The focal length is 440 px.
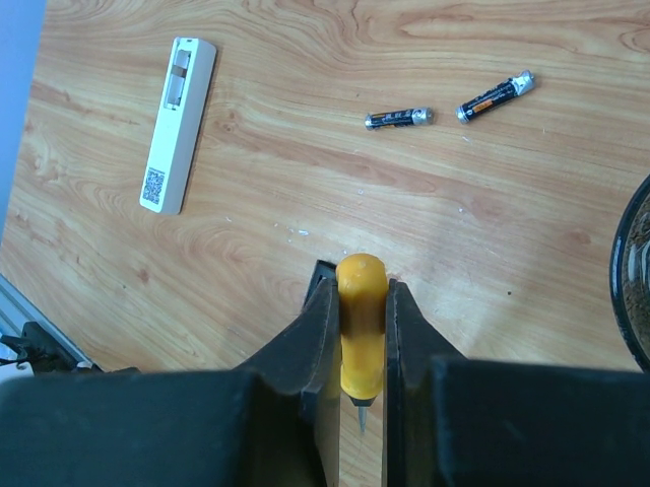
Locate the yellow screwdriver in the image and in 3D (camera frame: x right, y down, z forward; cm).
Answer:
(361, 331), at (1.1, 2.7, 13.1)

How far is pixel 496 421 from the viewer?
0.103ft

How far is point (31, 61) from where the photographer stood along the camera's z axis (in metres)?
0.63

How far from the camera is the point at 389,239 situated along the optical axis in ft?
0.88

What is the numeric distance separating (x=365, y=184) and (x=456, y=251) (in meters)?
0.07

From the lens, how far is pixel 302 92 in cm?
31.7

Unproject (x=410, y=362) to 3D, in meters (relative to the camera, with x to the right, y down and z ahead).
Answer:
(0.016, 0.022, 0.078)

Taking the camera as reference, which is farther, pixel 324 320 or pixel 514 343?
pixel 514 343

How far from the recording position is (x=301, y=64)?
32.0 cm

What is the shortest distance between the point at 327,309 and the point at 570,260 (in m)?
0.15

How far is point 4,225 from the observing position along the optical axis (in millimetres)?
688

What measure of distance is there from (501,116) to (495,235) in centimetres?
6.6

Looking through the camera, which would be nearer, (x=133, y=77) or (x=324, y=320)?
(x=324, y=320)

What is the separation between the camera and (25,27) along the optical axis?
613mm

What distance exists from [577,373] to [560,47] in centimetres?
23.4

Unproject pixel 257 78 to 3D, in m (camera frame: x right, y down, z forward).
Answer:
(-0.052, -0.130, 0.347)

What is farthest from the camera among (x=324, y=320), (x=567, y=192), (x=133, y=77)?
(x=133, y=77)

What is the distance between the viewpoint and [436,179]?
0.824 feet
